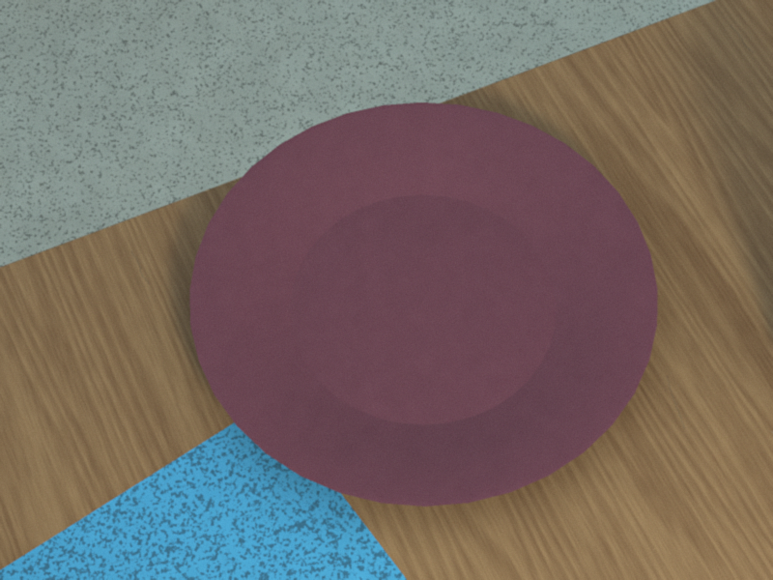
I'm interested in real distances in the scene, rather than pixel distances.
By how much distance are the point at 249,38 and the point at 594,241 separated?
1.372 m

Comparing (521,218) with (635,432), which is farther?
(521,218)

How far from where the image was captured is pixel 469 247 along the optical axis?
0.972m

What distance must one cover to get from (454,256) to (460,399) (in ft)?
0.301

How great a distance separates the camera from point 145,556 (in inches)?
34.73

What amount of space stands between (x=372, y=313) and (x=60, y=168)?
1.288 metres

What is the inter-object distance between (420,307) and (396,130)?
0.379 feet

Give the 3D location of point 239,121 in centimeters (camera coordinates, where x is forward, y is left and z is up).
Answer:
(219.5, 19.1, 21.8)

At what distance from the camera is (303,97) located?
87.13 inches

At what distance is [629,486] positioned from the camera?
89.9cm

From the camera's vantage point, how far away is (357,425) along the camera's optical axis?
911 mm

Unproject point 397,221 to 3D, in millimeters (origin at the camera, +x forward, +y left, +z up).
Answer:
(981, -6, 39)

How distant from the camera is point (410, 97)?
7.253 ft

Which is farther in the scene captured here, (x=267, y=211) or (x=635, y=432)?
(x=267, y=211)

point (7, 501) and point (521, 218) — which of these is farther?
point (521, 218)

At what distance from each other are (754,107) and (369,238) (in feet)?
0.821

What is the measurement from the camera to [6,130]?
219.3 centimetres

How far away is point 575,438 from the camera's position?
2.930 ft

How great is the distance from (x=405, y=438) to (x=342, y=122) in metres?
0.204

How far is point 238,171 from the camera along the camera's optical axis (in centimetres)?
215.4

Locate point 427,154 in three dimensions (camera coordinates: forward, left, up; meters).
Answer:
(0.997, -0.024, 0.080)
